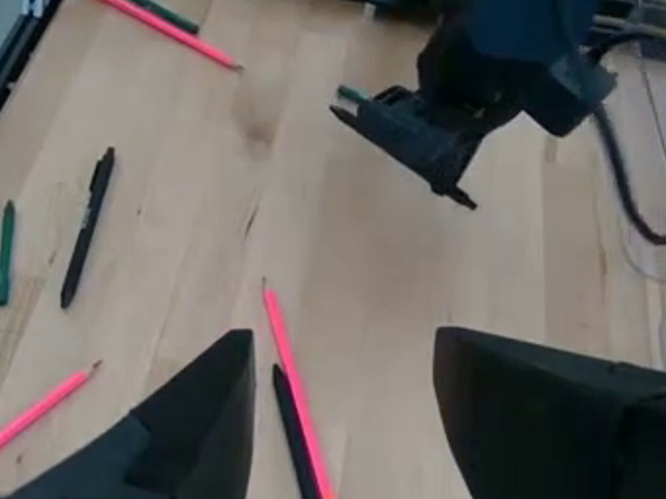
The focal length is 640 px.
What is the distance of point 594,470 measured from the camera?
66mm

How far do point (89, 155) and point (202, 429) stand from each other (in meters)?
0.500

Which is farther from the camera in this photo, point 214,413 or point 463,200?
point 463,200

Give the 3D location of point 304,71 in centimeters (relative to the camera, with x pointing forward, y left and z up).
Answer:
(60.0, 2.8, 16.8)

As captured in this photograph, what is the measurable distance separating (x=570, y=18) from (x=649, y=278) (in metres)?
0.302

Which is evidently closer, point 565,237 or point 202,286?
point 202,286

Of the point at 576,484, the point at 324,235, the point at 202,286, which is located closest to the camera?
the point at 576,484

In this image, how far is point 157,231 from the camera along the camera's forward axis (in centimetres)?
49.3

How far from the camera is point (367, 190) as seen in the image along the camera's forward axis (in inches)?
21.29

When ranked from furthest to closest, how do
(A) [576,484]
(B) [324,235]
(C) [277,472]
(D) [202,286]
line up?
(B) [324,235], (D) [202,286], (C) [277,472], (A) [576,484]

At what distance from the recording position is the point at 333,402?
0.445m

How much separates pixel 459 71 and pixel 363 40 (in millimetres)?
263

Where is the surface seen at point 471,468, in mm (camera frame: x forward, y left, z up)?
(95, -20, -32)

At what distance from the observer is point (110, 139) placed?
1.743 feet

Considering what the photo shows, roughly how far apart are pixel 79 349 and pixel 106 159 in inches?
6.43

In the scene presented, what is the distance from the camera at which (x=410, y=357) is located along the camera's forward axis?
1.542 feet

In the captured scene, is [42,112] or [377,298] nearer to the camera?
[377,298]

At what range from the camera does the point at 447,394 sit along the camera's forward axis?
0.104 meters

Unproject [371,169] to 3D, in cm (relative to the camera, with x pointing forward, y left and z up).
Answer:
(55.2, -3.2, 6.9)

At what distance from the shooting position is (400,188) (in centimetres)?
54.7

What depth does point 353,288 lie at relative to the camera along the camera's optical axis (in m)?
0.492

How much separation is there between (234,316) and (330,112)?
0.218 meters

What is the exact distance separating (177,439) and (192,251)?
433mm
